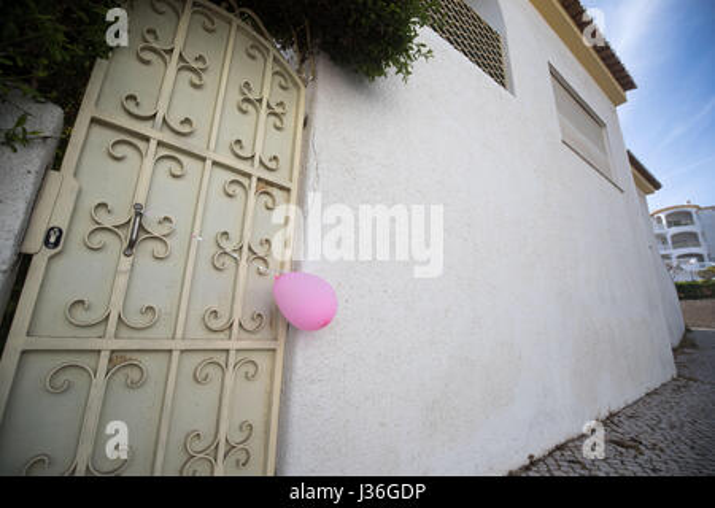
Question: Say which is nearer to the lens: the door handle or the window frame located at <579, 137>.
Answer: The door handle

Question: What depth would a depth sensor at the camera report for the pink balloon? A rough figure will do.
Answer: Approximately 102 cm

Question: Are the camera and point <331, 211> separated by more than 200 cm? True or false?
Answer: False

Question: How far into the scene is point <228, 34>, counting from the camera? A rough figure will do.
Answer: Approximately 120 cm

